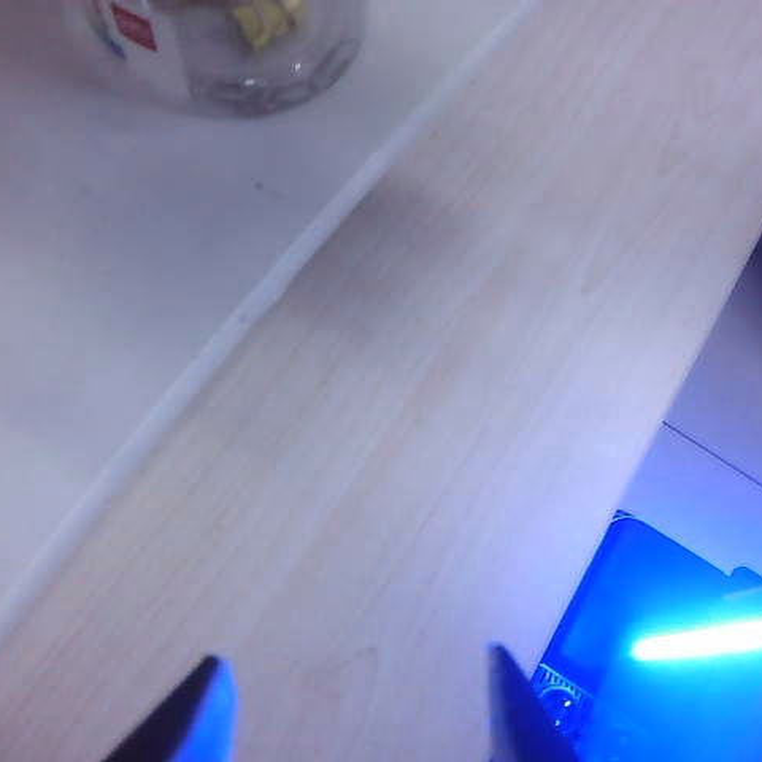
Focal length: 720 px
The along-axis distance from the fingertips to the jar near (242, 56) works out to 22.0 cm.
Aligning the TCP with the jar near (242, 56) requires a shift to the left.
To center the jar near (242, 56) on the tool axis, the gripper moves 6.0 cm left and 5.6 cm up.
